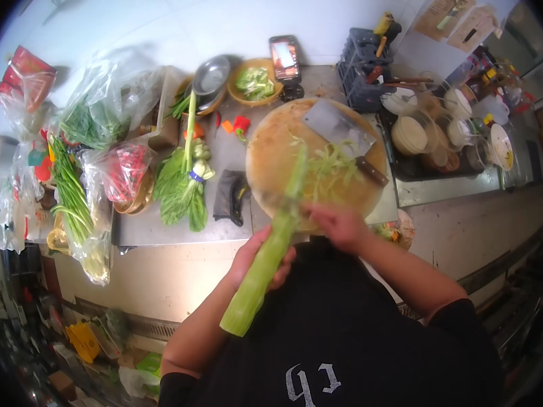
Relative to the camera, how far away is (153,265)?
1.423 m

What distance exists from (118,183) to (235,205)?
0.367 meters

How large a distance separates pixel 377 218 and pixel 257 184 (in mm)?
382

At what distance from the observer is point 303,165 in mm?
438

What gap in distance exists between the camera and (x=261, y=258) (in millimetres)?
304

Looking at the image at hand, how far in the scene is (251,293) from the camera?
0.876 feet

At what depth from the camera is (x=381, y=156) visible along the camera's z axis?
570 mm

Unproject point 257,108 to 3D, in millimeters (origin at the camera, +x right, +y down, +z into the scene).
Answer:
(-49, -313, 640)

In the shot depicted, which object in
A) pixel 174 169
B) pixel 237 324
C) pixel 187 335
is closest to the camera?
pixel 237 324

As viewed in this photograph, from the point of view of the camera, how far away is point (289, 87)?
64.0 centimetres

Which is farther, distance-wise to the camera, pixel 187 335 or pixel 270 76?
pixel 270 76

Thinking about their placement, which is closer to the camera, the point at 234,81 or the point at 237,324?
the point at 237,324

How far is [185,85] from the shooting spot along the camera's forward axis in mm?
606

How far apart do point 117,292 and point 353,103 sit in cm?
212.7

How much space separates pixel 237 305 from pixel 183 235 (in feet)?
1.439

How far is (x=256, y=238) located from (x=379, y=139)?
1.716 feet

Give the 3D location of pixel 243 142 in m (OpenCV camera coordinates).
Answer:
(-0.086, -0.191, 0.627)

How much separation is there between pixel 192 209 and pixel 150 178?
0.174m

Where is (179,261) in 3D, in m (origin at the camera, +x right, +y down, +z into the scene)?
(-0.690, 0.437, 1.419)

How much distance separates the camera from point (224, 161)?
2.086 feet

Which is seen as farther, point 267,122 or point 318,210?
point 267,122

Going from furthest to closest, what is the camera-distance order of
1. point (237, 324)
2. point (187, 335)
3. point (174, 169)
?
point (174, 169) → point (187, 335) → point (237, 324)

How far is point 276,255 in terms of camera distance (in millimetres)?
309
